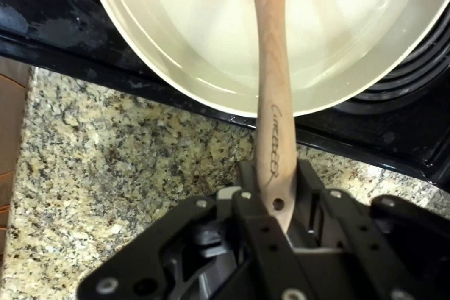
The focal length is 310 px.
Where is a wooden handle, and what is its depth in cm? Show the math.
Pixel: (274, 137)
Edges: (257, 116), (293, 116)
Span in pixels = 293 - 257 = 36 px
True span ≈ 1.9 cm
Depth = focal length × true span / span in pixels = 310 × 1.9 / 36 = 16.4 cm
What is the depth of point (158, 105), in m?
0.37
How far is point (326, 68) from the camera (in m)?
0.30
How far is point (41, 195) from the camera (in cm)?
39.3
